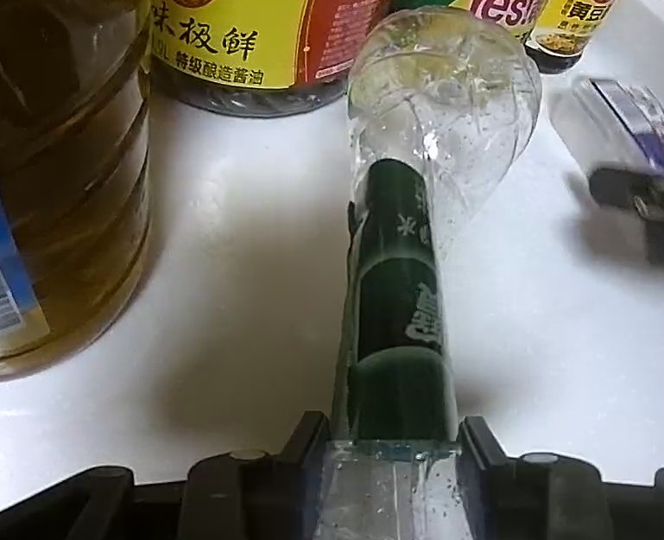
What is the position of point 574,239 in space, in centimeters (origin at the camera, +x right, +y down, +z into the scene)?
(10.5, -1.3, 26.8)

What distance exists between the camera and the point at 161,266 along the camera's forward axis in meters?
0.217

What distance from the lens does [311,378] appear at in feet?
0.683

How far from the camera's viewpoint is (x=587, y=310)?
248 millimetres

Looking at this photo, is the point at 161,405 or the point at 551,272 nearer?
the point at 161,405

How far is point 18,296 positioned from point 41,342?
28mm

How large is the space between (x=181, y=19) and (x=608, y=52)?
0.250 metres

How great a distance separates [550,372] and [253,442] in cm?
11.2

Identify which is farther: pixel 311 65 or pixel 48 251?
pixel 311 65

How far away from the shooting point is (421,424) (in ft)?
0.407

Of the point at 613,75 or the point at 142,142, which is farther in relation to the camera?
the point at 613,75

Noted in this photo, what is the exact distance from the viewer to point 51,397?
7.26 inches

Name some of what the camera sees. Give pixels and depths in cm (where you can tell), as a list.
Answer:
- box (638, 119): 27.1 cm
- crushed clear plastic bottle (398, 278)

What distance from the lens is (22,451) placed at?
6.85 inches

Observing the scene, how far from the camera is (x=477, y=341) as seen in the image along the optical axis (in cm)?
22.9

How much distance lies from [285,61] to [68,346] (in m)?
0.126

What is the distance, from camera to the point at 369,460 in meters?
0.125

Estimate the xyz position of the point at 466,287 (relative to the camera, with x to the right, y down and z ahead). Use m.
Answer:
(0.051, 0.007, 0.242)
